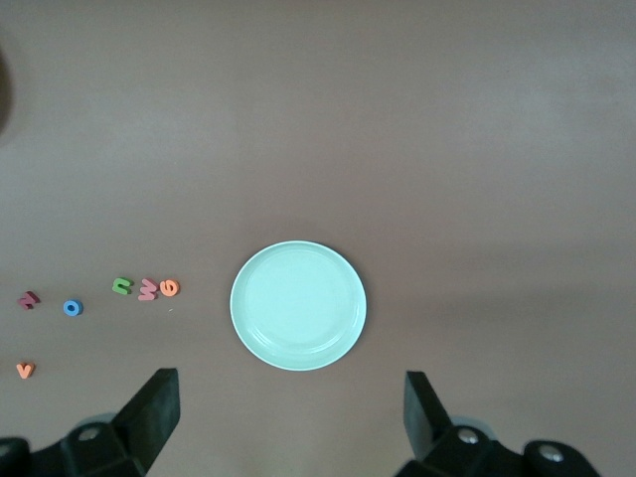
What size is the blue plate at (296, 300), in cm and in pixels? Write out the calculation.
True span ≈ 19.8 cm
Edge pixels: (231, 305), (366, 305)
Span in pixels = 366 − 231 = 135 px
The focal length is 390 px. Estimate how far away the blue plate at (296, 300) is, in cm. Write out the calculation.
Depth = focal length × true span / span in pixels = 390 × 19.8 / 135 = 57.2 cm
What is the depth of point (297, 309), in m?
0.582
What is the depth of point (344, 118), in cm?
53.4
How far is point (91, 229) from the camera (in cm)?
57.6
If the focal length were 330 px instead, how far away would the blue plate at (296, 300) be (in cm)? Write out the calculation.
Depth = focal length × true span / span in pixels = 330 × 19.8 / 135 = 48.4 cm
